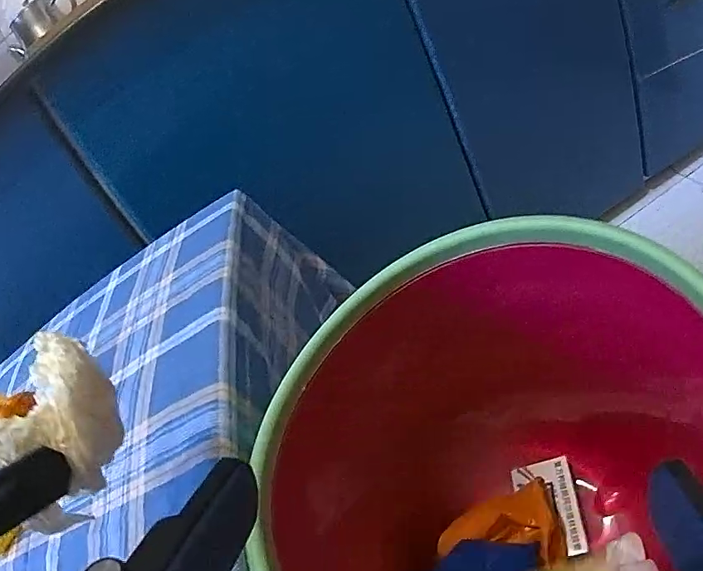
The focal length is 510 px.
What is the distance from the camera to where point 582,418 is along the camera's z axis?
0.346m

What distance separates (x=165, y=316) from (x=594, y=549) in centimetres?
37.1

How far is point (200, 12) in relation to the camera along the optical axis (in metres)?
0.539

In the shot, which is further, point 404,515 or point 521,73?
point 521,73

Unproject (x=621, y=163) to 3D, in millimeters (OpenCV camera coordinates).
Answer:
(515, -249, 876)

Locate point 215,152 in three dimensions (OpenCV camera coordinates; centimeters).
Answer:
(-18.2, -17.2, 63.6)

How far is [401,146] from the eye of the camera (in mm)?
721

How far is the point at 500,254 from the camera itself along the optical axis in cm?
27.1

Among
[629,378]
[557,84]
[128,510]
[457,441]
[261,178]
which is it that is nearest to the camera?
[128,510]

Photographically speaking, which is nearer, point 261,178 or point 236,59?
point 236,59

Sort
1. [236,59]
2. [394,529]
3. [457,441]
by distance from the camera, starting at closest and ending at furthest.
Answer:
[394,529] < [457,441] < [236,59]

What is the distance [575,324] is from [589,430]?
0.412 feet

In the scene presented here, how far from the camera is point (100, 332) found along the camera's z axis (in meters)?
0.400

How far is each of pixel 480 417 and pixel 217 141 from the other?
18.64 inches

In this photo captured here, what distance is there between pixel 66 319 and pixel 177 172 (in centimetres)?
24.5

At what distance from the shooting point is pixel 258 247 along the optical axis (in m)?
0.427

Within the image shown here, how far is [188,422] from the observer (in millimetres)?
261

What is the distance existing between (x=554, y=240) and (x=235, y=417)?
19.1 centimetres

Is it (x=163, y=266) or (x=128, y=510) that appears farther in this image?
(x=163, y=266)

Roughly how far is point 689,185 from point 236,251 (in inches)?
38.86

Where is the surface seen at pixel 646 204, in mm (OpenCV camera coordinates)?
(614, -183, 939)

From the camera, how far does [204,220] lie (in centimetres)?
45.1

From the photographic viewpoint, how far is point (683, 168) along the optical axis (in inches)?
37.88
